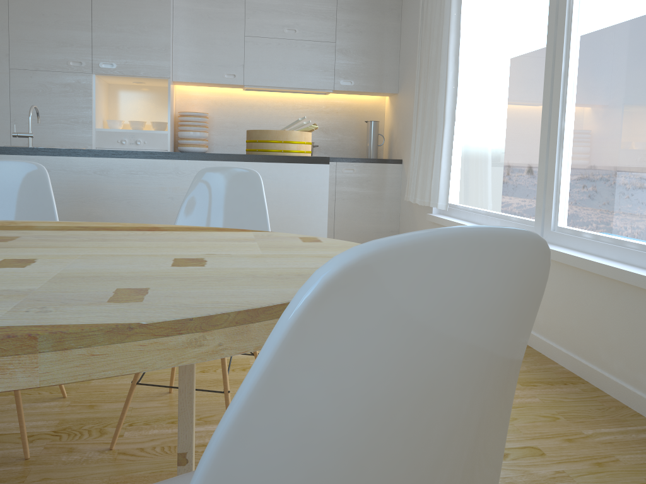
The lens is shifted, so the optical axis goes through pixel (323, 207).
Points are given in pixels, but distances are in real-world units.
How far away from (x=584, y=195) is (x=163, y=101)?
12.3 ft

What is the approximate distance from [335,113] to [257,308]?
15.5ft

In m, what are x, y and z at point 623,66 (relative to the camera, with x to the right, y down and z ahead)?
(1.30, -0.61, 2.41)

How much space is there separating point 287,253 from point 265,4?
4014mm

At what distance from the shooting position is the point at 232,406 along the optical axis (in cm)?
36

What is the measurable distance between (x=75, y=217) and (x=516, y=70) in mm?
2569

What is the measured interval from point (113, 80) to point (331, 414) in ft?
16.1

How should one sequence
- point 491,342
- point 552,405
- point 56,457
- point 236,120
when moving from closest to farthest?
point 491,342 < point 56,457 < point 552,405 < point 236,120

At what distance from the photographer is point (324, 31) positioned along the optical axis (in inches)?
194

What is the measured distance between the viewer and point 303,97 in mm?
5341

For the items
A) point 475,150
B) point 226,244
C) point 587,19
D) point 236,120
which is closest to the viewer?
point 226,244

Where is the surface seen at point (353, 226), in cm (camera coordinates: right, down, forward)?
(27, 17, 494)

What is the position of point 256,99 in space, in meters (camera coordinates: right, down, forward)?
(-0.63, -1.01, 5.26)

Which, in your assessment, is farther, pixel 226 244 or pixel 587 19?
pixel 587 19

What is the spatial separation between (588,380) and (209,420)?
5.37ft

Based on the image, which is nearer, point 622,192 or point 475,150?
point 622,192

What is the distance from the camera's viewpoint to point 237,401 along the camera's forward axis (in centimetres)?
35

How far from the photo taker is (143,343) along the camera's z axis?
727mm

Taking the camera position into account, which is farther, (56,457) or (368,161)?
(368,161)

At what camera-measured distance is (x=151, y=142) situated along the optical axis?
4.57 metres

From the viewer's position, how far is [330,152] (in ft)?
17.8

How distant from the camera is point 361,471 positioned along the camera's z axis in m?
0.41

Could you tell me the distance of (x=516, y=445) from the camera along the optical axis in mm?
1880
